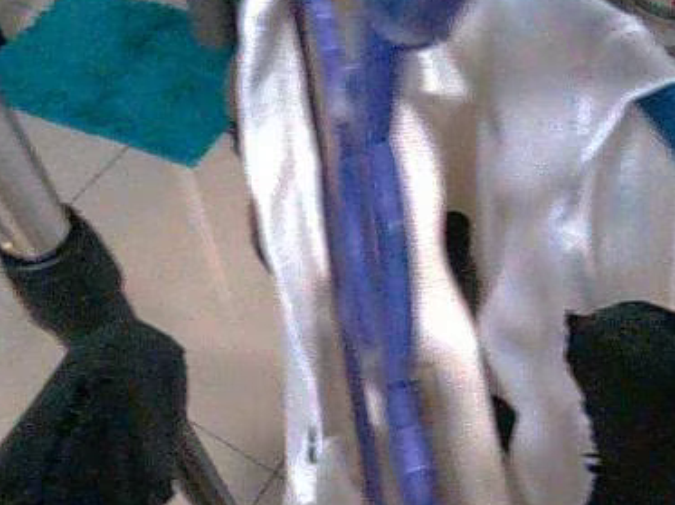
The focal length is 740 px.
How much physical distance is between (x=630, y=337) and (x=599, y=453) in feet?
0.06

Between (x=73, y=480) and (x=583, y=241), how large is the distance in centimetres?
11.1

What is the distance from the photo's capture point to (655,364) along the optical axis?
0.08m

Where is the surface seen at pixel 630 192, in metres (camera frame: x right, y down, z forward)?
(0.054, -0.011, 0.135)

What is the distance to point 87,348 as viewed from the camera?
3.36 inches

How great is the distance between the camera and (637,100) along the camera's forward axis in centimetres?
12.9

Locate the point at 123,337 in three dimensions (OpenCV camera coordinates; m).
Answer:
(-0.026, 0.010, 0.089)

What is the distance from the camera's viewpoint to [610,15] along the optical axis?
14.0 centimetres

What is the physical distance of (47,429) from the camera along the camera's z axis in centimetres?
7.0

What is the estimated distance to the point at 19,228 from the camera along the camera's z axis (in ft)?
0.66

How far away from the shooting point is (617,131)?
0.451 feet

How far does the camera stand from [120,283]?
24.9cm

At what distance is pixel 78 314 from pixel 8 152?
0.215ft

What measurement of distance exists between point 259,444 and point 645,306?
0.83 meters

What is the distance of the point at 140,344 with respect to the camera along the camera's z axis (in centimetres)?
8.9

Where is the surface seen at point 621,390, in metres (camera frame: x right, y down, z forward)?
(0.034, 0.017, 0.087)
